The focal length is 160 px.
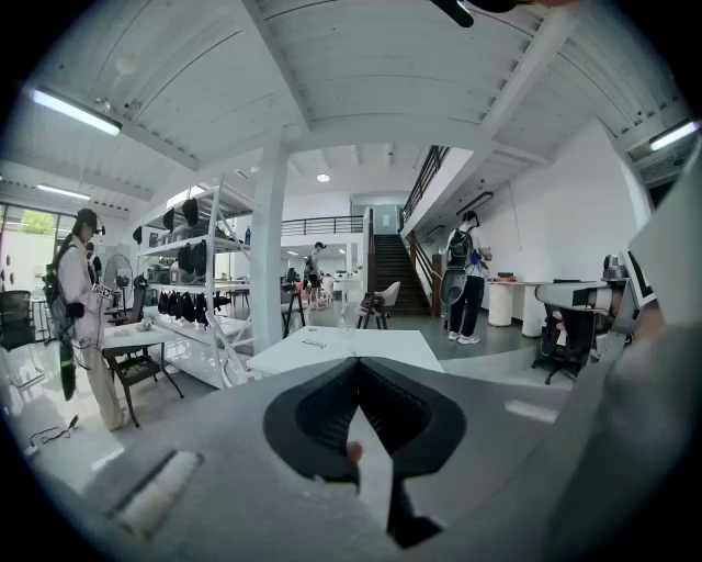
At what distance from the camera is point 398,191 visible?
22.084ft

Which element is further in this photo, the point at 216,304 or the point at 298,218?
the point at 298,218

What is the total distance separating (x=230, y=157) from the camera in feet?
5.066

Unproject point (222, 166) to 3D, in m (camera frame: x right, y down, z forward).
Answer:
(-1.767, -1.473, 1.631)

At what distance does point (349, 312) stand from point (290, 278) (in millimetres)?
3060

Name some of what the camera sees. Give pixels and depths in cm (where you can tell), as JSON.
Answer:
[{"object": "staircase", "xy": [395, 269], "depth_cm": 484.4}, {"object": "fan", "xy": [121, 269]}, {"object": "white pillar", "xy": [265, 240], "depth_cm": 145.4}, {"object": "shelving rack", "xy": [211, 255], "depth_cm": 105.3}]

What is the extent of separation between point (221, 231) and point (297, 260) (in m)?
6.816

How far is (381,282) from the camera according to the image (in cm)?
451.7

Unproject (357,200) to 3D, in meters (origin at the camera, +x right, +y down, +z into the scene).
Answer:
(0.179, -3.612, 7.522)

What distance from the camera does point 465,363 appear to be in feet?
4.333

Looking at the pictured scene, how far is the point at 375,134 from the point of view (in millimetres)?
1431

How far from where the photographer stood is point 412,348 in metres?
0.762

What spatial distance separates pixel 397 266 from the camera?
4959 millimetres

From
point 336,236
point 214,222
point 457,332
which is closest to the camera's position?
point 214,222

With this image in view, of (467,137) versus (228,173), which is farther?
(228,173)

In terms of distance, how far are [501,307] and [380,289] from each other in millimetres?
2806

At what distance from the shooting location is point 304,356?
0.688 metres

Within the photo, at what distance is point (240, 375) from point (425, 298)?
3.712m
